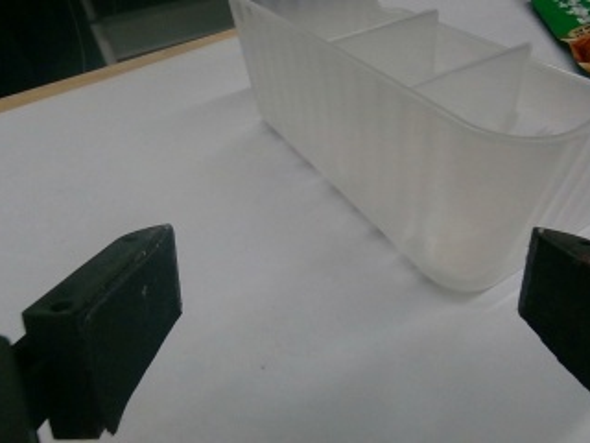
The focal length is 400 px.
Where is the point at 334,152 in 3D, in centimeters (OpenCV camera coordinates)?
(2.2, -3.8, 21.7)

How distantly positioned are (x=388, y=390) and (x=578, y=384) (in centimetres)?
7.3

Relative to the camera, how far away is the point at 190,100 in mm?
341

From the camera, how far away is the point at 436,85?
0.678 feet

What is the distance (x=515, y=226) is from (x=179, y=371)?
0.147m

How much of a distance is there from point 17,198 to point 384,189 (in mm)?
235

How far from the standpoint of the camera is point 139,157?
0.286 meters

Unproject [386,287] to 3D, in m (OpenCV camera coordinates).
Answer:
(0.044, 0.031, 0.190)

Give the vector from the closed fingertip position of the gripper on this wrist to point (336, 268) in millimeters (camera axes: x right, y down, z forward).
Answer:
(7, 16, 88)

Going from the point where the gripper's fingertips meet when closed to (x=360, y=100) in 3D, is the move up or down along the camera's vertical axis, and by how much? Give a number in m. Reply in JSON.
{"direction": "up", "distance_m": 0.059}

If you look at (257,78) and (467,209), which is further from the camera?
(257,78)

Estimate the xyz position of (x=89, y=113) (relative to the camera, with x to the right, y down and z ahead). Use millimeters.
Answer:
(-171, -90, 340)

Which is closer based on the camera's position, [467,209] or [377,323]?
[467,209]

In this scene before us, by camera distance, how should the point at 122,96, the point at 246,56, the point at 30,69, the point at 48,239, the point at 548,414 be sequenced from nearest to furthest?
1. the point at 548,414
2. the point at 48,239
3. the point at 246,56
4. the point at 122,96
5. the point at 30,69

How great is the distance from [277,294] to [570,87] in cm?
20.3

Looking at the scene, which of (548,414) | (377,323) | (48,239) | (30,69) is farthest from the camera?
(30,69)

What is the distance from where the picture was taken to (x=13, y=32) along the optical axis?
4.350ft

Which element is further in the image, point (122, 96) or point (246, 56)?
point (122, 96)

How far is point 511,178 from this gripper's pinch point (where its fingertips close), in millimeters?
64

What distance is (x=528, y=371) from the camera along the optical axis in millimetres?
155

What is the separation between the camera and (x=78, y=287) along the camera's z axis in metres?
0.070

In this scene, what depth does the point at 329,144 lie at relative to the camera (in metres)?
0.220

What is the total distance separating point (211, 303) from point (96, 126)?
210 mm

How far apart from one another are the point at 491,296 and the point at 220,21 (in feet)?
5.977

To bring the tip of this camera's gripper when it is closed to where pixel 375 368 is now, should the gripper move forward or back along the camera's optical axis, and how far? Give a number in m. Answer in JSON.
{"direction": "forward", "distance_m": 0.050}

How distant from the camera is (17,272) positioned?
0.219 m

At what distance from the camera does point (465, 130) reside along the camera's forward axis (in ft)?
0.414
